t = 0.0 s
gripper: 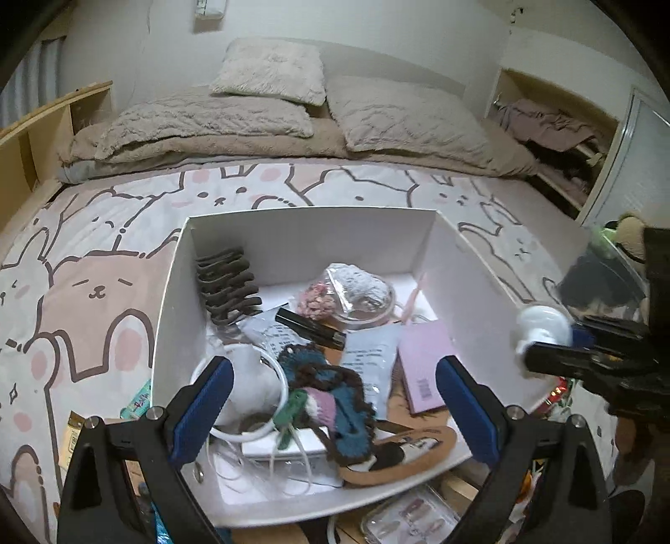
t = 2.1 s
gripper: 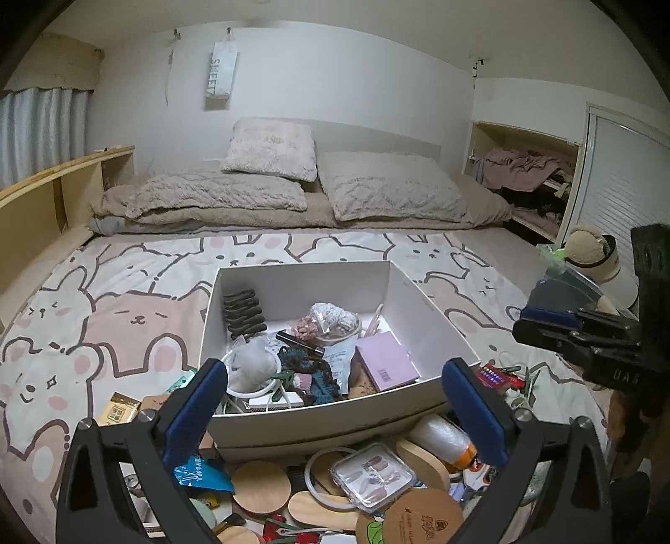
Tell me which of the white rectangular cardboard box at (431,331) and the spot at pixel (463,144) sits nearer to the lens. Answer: The white rectangular cardboard box at (431,331).
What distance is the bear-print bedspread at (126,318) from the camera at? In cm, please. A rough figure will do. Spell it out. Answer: Forty centimetres.
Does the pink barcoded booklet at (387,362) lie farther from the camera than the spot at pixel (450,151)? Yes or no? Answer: No.
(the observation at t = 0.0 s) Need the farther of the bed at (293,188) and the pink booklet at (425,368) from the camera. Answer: The bed.
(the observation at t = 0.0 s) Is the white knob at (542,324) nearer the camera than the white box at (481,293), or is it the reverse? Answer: The white knob.
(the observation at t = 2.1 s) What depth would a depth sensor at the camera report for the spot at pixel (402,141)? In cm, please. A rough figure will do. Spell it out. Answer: One hundred twenty-six centimetres.
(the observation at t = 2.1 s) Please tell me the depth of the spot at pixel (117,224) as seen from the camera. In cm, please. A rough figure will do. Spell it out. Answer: Sixty-five centimetres.
